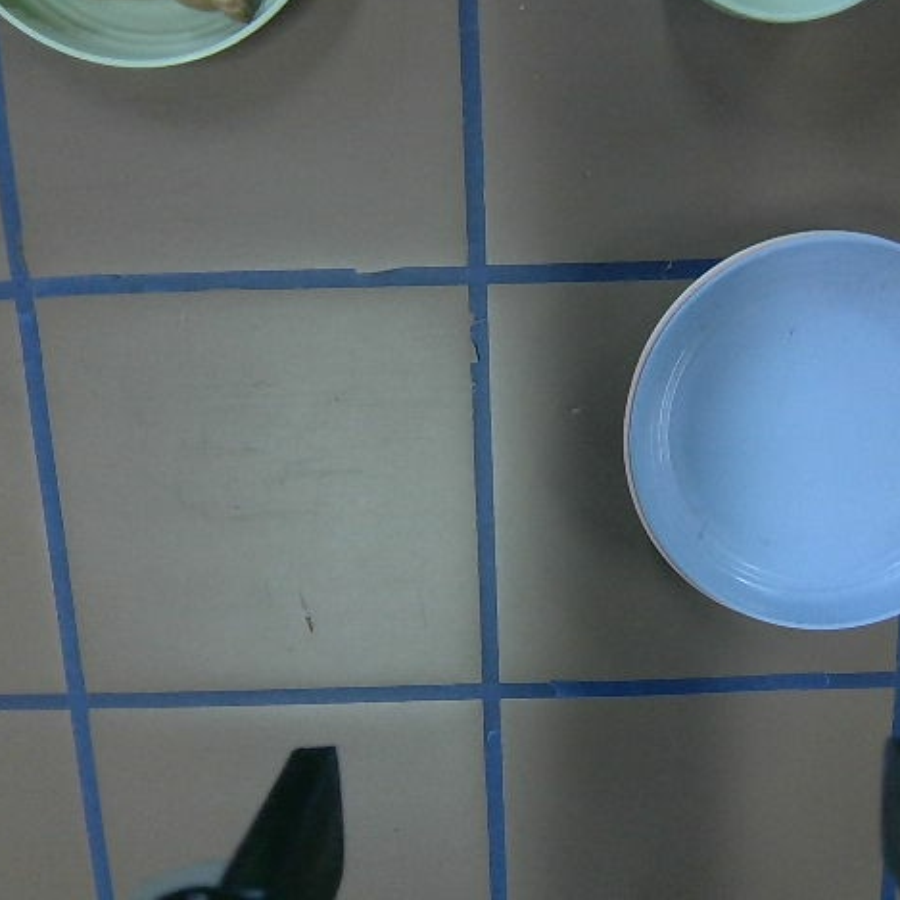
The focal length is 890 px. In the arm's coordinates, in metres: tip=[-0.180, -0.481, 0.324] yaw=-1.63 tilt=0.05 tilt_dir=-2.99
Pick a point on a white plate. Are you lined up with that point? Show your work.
White plate: at (828, 415)
Going straight down, the gripper lands at: (556, 447)
Gap right in the image ≈ 0.148 m
Gap up in the image ≈ 0.017 m
Image right, in the arm's axes = (cos(yaw), sin(yaw)) = (cos(-1.63), sin(-1.63)) = (-0.059, -0.998)
Image up, in the arm's axes = (-sin(yaw), cos(yaw)) = (0.998, -0.059)
Move = gap right × image right + gap up × image up = 0.148 × (-0.059, -0.998) + 0.017 × (0.998, -0.059) = (0.008, -0.149) m
Goal = tip + move = (-0.180, -0.481) + (0.008, -0.149) = (-0.172, -0.630) m
Length of the move = √(0.008² + (-0.149)²) = 0.149 m
Lined up (within 0.02 m)? 0.149 ≥ 0.02, so no
